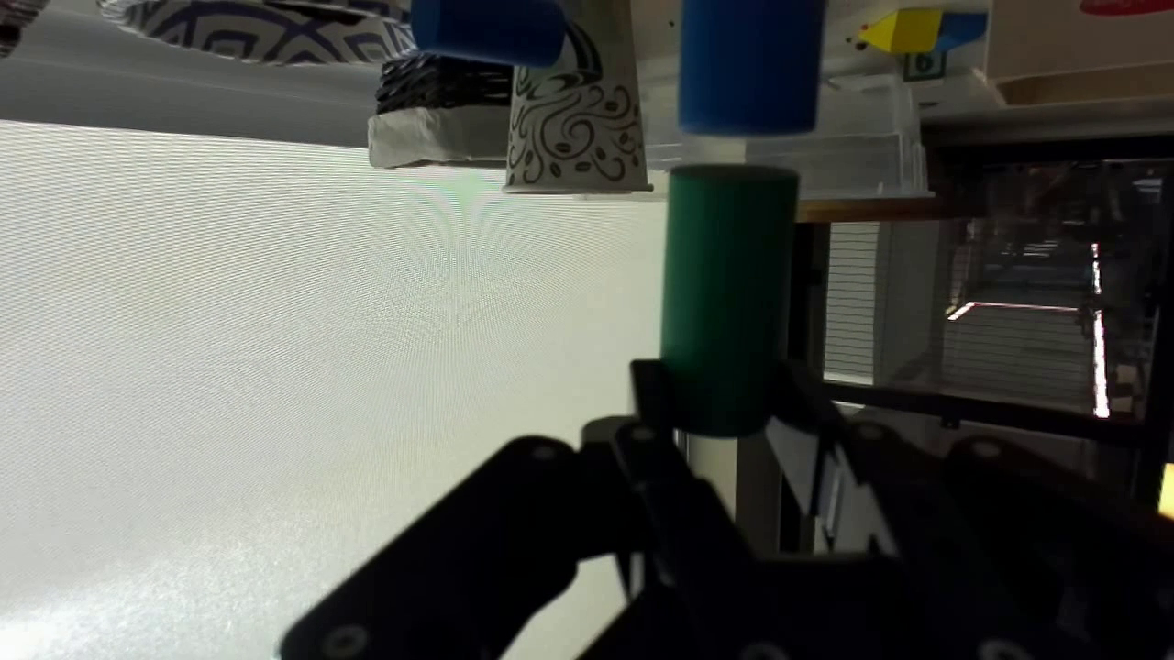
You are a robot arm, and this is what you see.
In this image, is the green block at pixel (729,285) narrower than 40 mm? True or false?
True.
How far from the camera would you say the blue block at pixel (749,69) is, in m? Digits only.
0.133
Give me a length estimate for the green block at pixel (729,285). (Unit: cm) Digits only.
6.0
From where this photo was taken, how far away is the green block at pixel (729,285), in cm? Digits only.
14.3
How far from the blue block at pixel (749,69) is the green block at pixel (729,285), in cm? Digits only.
4.3
